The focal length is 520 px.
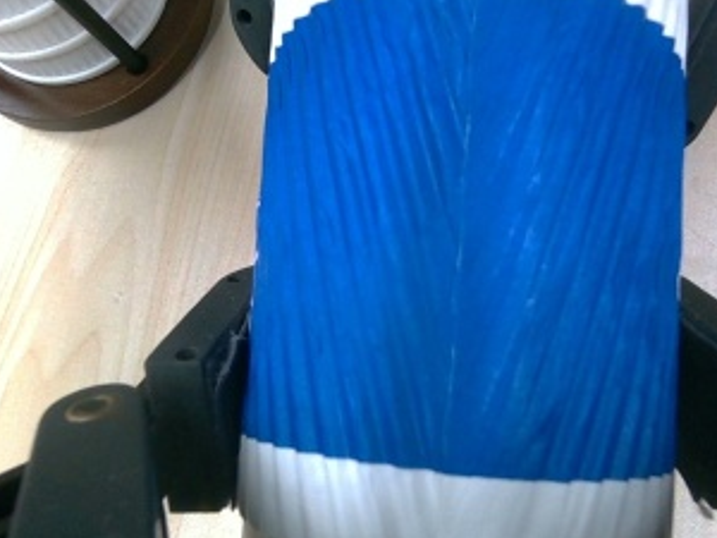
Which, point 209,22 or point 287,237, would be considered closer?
point 287,237

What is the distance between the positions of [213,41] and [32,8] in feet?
0.20

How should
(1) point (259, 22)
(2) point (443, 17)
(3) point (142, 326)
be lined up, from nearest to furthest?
(2) point (443, 17)
(1) point (259, 22)
(3) point (142, 326)

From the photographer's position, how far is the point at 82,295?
0.19 meters

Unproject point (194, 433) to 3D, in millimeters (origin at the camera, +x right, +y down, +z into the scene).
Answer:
(-21, 21, 69)

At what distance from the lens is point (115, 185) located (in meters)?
0.20

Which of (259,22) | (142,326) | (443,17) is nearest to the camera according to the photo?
(443,17)

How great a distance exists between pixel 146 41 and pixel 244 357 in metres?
0.17

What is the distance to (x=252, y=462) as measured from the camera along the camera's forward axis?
2.64 inches

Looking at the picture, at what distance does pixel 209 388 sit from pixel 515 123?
0.05 meters

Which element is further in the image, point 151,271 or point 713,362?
point 151,271

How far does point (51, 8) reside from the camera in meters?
0.17

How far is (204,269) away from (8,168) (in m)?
0.09

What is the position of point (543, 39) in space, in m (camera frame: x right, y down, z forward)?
(0.020, -0.025, 0.054)

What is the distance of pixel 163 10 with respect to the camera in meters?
0.20

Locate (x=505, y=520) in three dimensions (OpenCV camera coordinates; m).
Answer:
(0.016, 0.027, 0.055)

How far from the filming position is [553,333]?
0.06 m

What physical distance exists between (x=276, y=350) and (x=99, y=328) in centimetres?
15.1

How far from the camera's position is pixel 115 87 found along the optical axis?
196mm

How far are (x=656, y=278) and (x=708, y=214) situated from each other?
139 millimetres

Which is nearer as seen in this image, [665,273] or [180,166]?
[665,273]

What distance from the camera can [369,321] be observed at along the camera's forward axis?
0.190 feet

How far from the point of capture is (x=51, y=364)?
19.0cm
